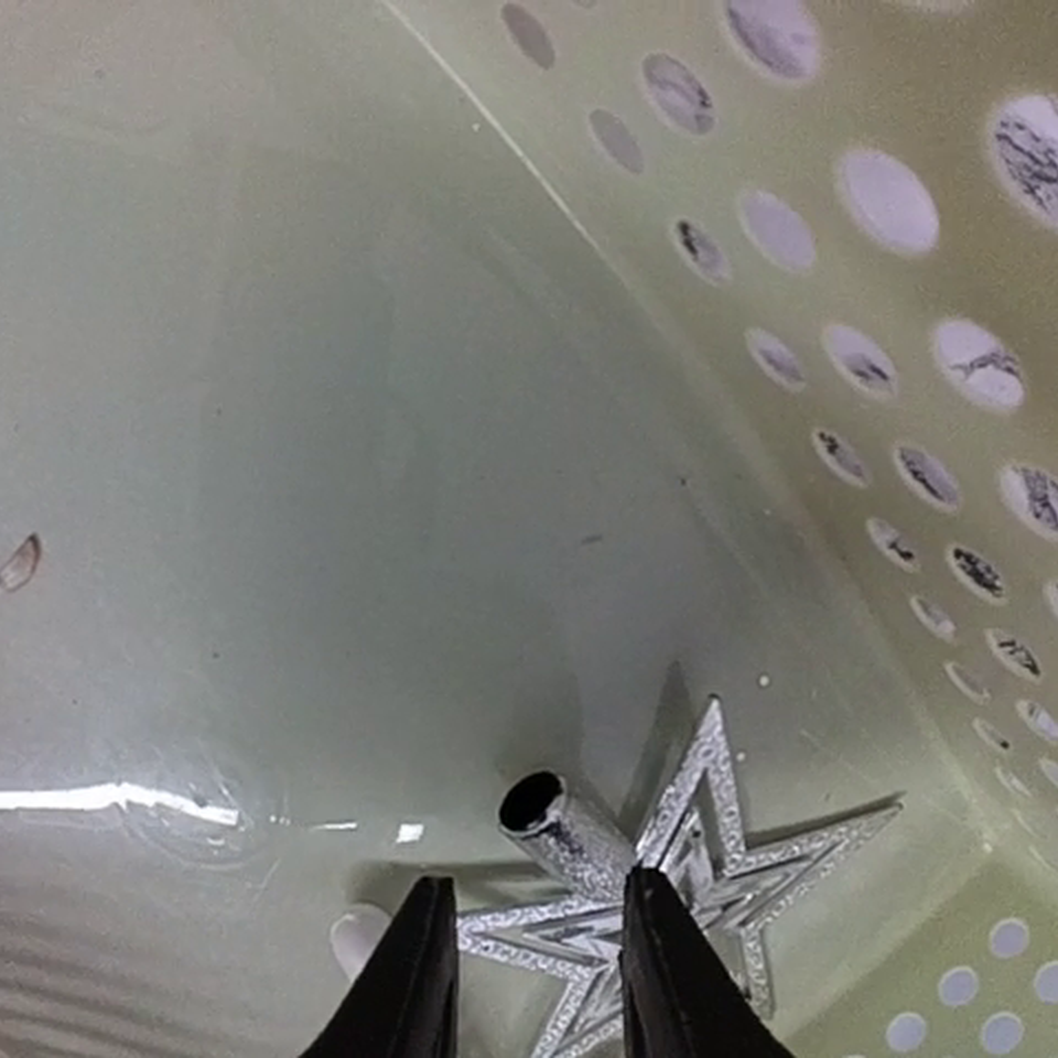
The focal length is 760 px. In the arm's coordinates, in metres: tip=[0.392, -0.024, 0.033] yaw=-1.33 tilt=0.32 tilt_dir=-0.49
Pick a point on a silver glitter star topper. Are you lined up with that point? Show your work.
Silver glitter star topper: at (728, 882)
Where the gripper would land: (524, 861)
Gap right in the picture ≈ 0.039 m
Gap up in the picture ≈ -0.018 m
Picture right, in the arm's axes = (cos(yaw), sin(yaw)) = (cos(-1.33), sin(-1.33)) = (0.238, -0.971)
Picture up, in the arm's axes = (-sin(yaw), cos(yaw)) = (0.971, 0.238)
Move = gap right × picture right + gap up × picture up = 0.039 × (0.238, -0.971) + (-0.018) × (0.971, 0.238) = (-0.008, -0.042) m
Goal = tip + move = (0.392, -0.024) + (-0.008, -0.042) = (0.384, -0.066) m
Distance to move = √((-0.008)² + (-0.042)²) = 0.043 m
Lined up (within 0.02 m)? 0.043 ≥ 0.02, so no
